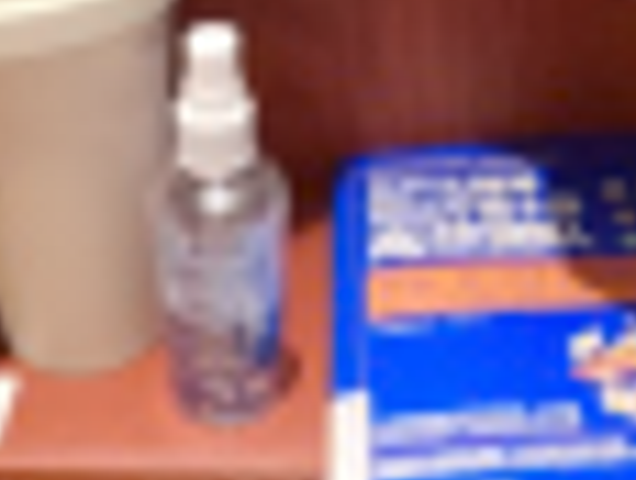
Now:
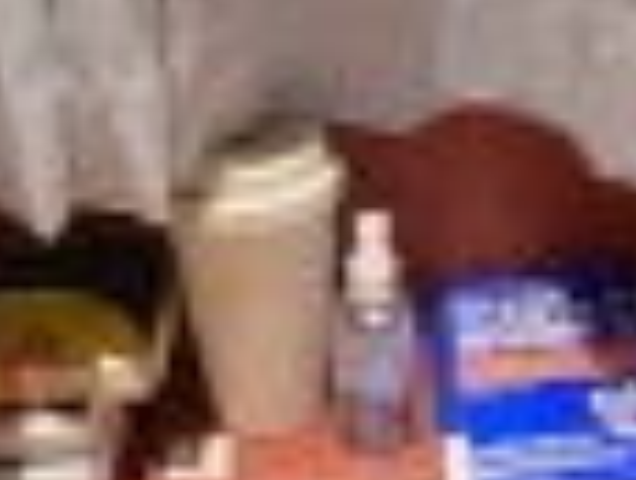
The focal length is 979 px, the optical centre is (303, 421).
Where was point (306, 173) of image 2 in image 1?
out of view
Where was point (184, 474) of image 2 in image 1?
out of view
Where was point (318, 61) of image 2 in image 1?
out of view
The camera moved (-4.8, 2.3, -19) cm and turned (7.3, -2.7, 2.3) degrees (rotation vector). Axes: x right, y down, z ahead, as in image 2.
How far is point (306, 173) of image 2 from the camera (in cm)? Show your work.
Same point in image 1: out of view, so can't triangulate
Depth by eye ≈ 45.2 cm
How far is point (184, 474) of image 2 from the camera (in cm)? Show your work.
Same point in image 1: out of view, so can't triangulate
Depth by eye ≈ 52.6 cm
